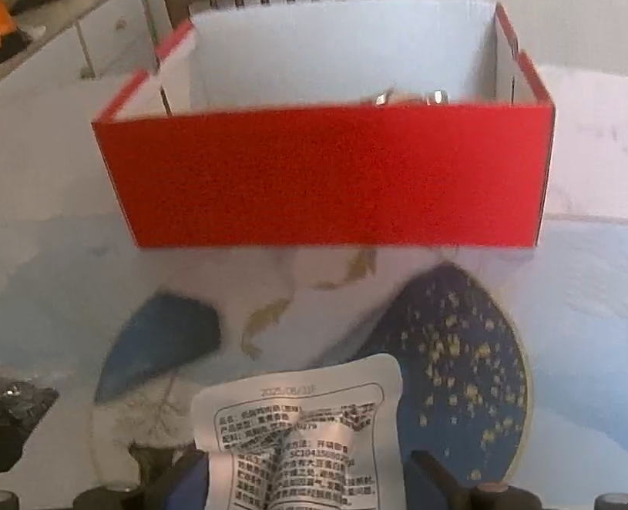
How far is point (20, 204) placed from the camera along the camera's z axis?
1.627 ft

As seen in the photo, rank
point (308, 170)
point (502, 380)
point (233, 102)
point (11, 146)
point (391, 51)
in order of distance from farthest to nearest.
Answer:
1. point (11, 146)
2. point (233, 102)
3. point (391, 51)
4. point (308, 170)
5. point (502, 380)

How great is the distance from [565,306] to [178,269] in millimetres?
255

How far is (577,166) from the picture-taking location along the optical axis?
1.431 feet

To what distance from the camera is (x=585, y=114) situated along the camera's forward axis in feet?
1.650

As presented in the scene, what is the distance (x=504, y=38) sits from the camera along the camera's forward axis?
41.7 centimetres

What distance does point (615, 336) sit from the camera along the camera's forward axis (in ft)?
0.996

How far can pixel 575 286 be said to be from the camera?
0.337 m

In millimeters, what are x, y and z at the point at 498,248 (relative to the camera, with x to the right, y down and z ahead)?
(123, -6, 370)

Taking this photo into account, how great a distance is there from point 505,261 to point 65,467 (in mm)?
295

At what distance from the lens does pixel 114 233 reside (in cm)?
43.4

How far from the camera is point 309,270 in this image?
0.375 meters

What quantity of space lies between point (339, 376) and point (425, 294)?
188 mm

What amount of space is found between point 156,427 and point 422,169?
212 mm

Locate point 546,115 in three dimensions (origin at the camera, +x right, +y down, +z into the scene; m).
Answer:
(0.129, -0.081, 0.298)

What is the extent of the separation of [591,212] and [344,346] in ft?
0.714

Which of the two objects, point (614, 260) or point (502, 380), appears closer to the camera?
point (502, 380)

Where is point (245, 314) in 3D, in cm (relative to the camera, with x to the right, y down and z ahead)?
(-4.2, 3.6, 35.0)

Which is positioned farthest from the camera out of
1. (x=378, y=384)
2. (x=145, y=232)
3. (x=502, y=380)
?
(x=145, y=232)

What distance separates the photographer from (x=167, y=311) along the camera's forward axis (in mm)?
361

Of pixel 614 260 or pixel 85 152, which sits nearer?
pixel 614 260
